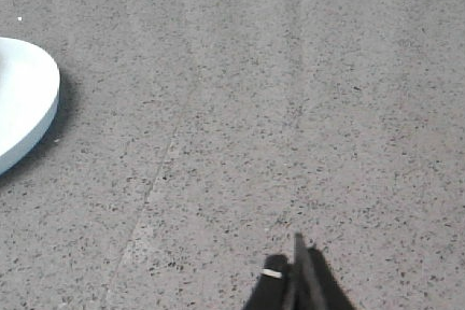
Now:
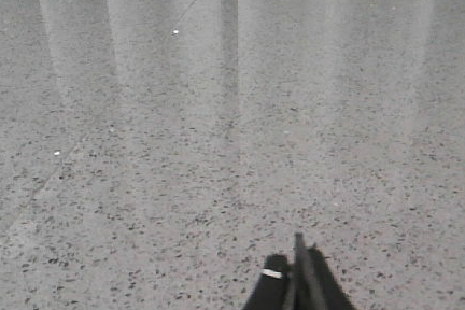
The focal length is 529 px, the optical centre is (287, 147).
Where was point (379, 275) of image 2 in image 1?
[432, 277]
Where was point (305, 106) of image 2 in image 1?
[367, 83]
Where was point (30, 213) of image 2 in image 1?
[146, 217]
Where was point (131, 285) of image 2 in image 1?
[234, 288]
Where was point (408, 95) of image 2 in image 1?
out of view
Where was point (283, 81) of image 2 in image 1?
[346, 51]
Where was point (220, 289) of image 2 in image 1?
hidden
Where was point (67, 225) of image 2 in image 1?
[176, 228]
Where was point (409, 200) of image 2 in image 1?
[463, 196]
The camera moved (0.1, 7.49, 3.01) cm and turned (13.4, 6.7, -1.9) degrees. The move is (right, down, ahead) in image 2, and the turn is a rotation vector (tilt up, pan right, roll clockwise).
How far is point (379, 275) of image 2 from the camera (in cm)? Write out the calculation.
Same point in image 1: (432, 277)
Lens distortion: small
Corrected for the turn = (432, 277) rotated by (-13.4, -6.7, 1.9) degrees = (370, 418)
Disparity in y = 418 − 275 = 143 px
Pixels from centre = 418 − 147 = 271 px
Depth = (focal length × move down − pixels from centre × move ahead) / disparity = (529 × 7.49 − 271 × 3.01) / 143 = (3962.21 − 815.71) / 143 = 3146.5 / 143 = 22.0 cm
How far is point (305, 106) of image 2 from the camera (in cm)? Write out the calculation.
Same point in image 1: (367, 83)
Lens distortion: small
Corrected for the turn = (367, 83) rotated by (-13.4, -6.7, 1.9) degrees = (304, 209)
Disparity in y = 209 − 106 = 103 px
Pixels from centre = 209 − 147 = 62 px
Depth = (focal length × move down − pixels from centre × move ahead) / disparity = (529 × 7.49 − 62 × 3.01) / 103 = (3962.21 − 186.62) / 103 = 3775.59 / 103 = 36.7 cm
